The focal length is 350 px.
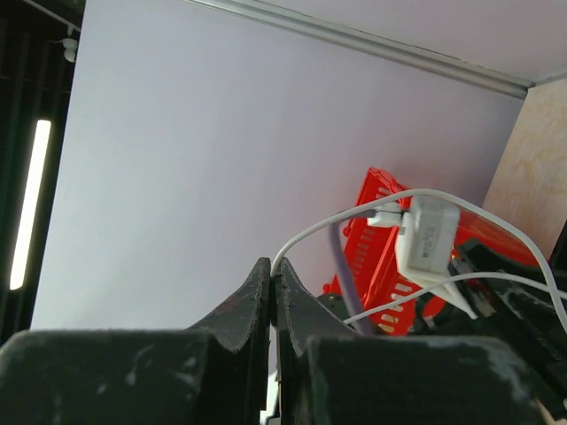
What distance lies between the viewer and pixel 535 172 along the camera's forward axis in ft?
1.87

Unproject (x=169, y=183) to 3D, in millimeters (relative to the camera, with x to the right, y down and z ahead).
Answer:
(-260, -73, 793)

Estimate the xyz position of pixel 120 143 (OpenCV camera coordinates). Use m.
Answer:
(-0.371, -0.162, 0.783)

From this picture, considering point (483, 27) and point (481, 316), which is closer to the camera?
point (481, 316)

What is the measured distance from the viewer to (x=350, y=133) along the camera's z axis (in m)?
0.75

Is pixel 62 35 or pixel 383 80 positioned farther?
pixel 62 35

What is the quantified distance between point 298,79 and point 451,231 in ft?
1.99

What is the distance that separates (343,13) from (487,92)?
343mm

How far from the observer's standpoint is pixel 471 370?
0.104 feet

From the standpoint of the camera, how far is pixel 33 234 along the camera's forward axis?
2226 mm

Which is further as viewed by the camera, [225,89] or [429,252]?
[225,89]

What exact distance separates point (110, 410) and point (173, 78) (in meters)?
0.82

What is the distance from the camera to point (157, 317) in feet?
2.82

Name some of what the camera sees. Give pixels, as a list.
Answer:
- white wire (310, 230)

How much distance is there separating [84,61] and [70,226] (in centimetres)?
38.0

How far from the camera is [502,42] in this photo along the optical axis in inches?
21.90

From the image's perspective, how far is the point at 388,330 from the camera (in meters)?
0.48

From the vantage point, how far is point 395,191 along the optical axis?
0.49m
